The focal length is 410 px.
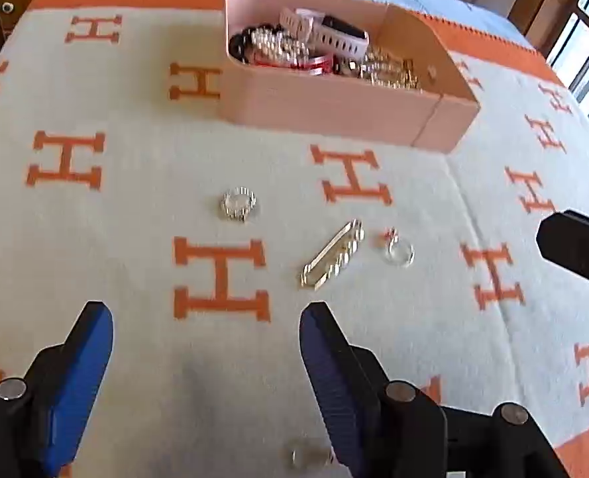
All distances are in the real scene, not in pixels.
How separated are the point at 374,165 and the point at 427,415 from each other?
0.21m

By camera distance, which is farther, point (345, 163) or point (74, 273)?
point (345, 163)

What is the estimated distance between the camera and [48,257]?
0.574ft

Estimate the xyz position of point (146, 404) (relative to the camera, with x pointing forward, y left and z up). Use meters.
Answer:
(0.157, 0.060, -0.073)

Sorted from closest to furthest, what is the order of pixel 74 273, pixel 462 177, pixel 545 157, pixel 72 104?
1. pixel 74 273
2. pixel 72 104
3. pixel 462 177
4. pixel 545 157

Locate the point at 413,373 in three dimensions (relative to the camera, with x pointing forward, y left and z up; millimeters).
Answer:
(196, -64, -68)

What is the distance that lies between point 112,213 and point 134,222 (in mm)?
14

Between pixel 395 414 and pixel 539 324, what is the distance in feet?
0.70

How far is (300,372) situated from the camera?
0.18m

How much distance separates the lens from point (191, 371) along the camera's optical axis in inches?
6.69

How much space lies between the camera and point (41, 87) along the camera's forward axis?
9.01 inches

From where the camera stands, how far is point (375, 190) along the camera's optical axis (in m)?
0.25

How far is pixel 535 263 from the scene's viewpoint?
26.0 cm

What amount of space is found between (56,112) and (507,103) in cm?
40.8

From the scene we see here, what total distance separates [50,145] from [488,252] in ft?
0.94

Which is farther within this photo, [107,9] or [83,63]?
[107,9]

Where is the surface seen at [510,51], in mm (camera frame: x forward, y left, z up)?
(451, -305, 236)

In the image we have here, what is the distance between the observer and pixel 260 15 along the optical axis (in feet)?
0.98

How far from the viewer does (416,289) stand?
22.2 centimetres

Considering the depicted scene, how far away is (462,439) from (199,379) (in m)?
0.12

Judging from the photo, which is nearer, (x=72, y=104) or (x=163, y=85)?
(x=72, y=104)

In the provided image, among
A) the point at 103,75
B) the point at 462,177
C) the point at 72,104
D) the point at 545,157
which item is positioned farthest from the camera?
the point at 545,157

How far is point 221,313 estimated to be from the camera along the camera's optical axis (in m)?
0.19
